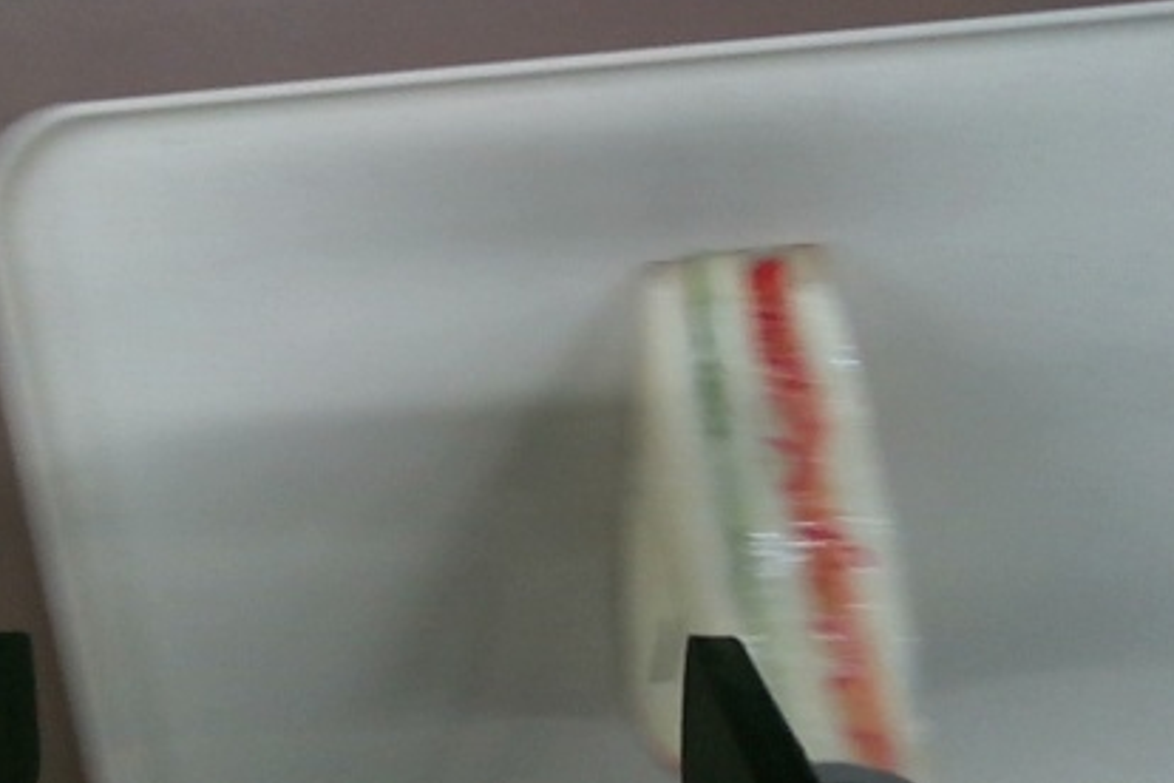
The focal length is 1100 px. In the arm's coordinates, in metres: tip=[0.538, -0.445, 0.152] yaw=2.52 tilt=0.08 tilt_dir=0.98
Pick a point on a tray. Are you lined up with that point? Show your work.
Tray: pixel (330, 452)
Where the gripper would land: (401, 354)
Gap right in the picture ≈ -0.022 m
Gap up in the picture ≈ -0.029 m
Picture right, in the arm's axes = (cos(yaw), sin(yaw)) = (cos(2.52), sin(2.52)) = (-0.813, 0.582)
Picture up, in the arm's axes = (-sin(yaw), cos(yaw)) = (-0.582, -0.813)
Move = gap right × picture right + gap up × picture up = -0.022 × (-0.813, 0.582) + (-0.029) × (-0.582, -0.813) = (0.035, 0.011) m
New position = tip + move = (0.538, -0.445) + (0.035, 0.011) = (0.573, -0.434) m
Length of the move = √(0.035² + 0.011²) = 0.037 m
Lined up (within 0.02 m)? 0.037 ≥ 0.02, so no
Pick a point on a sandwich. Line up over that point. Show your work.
Sandwich: pixel (775, 495)
Where the gripper would land: (401, 354)
Gap right in the picture ≈ 0.086 m
Gap up in the picture ≈ -0.015 m
Picture right, in the arm's axes = (cos(yaw), sin(yaw)) = (cos(2.52), sin(2.52)) = (-0.813, 0.582)
Picture up, in the arm's axes = (-sin(yaw), cos(yaw)) = (-0.582, -0.813)
Move = gap right × picture right + gap up × picture up = 0.086 × (-0.813, 0.582) + (-0.015) × (-0.582, -0.813) = (-0.061, 0.062) m
New position = tip + move = (0.538, -0.445) + (-0.061, 0.062) = (0.477, -0.383) m
Length of the move = √((-0.061)² + 0.062²) = 0.087 m
Lined up already (within 0.02 m)? 0.087 ≥ 0.02, so no
